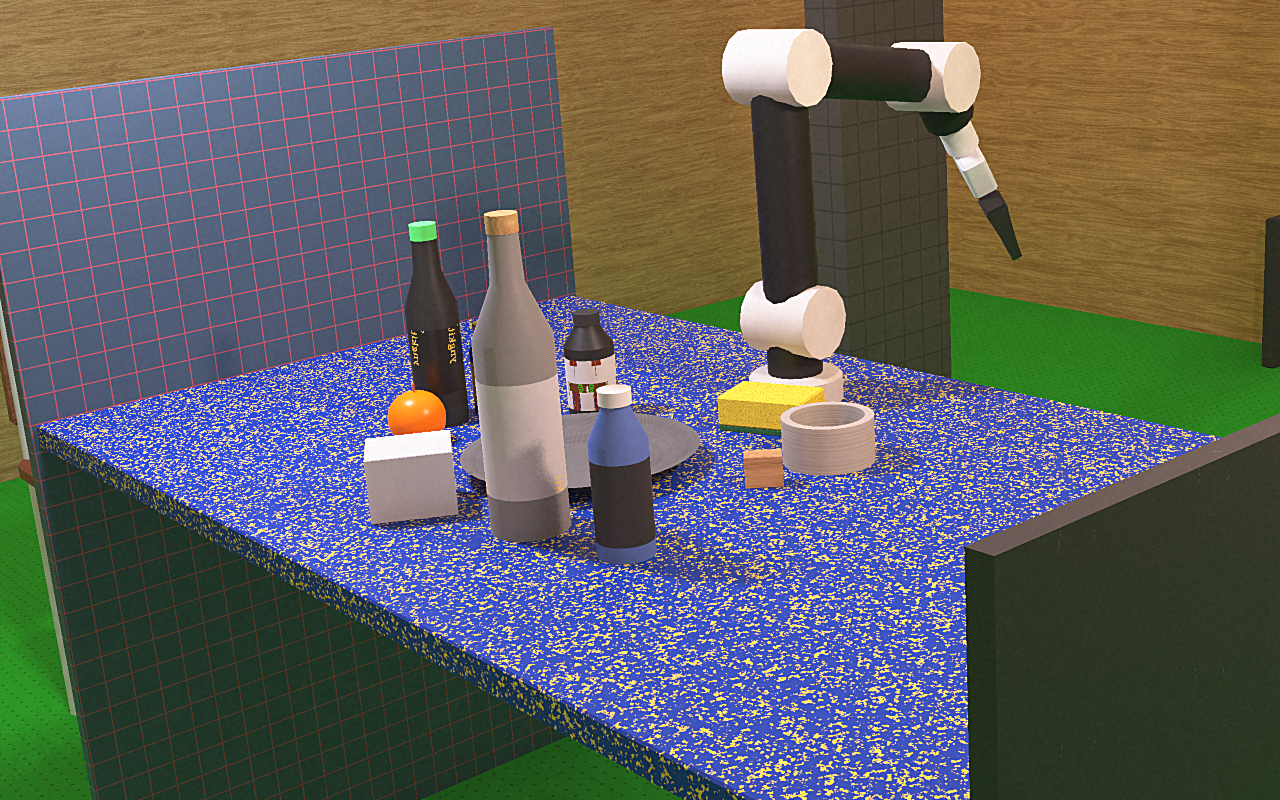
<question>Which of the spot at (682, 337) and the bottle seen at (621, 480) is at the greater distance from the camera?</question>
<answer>The spot at (682, 337).</answer>
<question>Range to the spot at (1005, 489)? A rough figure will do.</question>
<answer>About 1.6 m.</answer>
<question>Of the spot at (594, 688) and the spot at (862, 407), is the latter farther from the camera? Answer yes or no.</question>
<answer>Yes.</answer>
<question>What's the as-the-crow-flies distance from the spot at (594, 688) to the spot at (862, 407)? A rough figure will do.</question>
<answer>About 0.6 m.</answer>
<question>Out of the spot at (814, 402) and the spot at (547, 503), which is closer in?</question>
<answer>The spot at (547, 503).</answer>
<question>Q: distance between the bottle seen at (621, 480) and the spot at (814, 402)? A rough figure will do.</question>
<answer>About 0.4 m.</answer>
